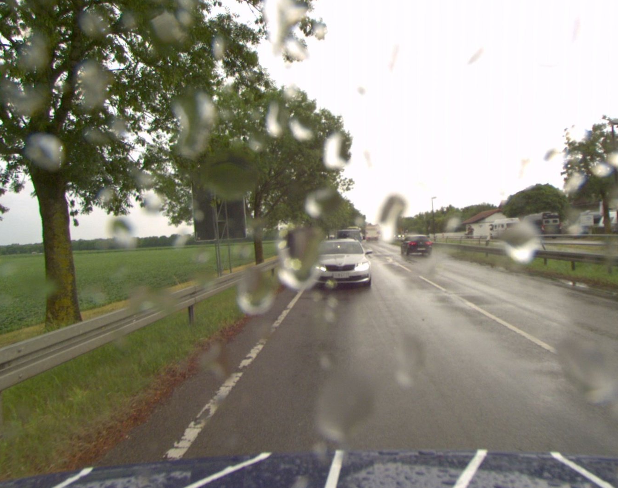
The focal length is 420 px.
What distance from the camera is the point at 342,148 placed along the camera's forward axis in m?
27.1

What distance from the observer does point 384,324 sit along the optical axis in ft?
25.0

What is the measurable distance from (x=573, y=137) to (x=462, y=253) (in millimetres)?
17675

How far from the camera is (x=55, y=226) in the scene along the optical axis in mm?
9054

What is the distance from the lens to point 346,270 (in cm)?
1150

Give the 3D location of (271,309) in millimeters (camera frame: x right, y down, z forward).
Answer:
(-789, 1488, 9654)

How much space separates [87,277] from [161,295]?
1761 cm

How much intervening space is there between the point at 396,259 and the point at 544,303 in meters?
16.0

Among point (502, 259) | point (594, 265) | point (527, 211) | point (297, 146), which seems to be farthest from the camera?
point (527, 211)

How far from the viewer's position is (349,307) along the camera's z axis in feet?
31.5

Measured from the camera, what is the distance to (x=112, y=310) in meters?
17.8

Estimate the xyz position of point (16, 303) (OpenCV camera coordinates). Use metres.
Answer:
(-14.10, 2.90, 21.77)

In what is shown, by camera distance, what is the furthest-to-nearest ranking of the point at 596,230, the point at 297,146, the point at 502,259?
the point at 596,230 > the point at 297,146 > the point at 502,259

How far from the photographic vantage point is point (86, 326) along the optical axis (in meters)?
9.42

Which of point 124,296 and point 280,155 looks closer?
point 124,296

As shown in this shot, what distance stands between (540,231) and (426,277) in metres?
33.7

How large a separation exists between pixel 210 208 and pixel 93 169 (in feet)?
16.8

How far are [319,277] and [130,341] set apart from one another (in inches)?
279

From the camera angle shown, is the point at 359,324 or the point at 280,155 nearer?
the point at 359,324

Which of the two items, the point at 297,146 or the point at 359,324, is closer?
the point at 359,324

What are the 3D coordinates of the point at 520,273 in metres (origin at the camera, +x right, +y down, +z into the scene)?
(8.42, 1.16, 16.01)

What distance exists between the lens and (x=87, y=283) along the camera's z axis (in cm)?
3118

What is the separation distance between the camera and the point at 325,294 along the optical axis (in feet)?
38.4
